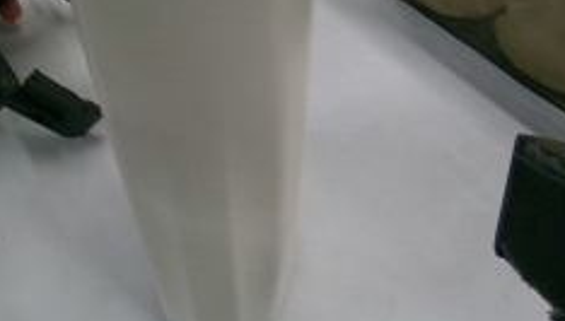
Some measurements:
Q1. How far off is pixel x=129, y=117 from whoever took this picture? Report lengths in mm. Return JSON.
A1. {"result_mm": 98}

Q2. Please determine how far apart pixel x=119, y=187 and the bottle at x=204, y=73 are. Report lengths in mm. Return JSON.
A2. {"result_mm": 160}

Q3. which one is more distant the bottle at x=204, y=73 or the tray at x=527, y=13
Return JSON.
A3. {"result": "tray"}

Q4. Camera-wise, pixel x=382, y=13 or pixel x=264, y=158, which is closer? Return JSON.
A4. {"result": "pixel x=264, y=158"}

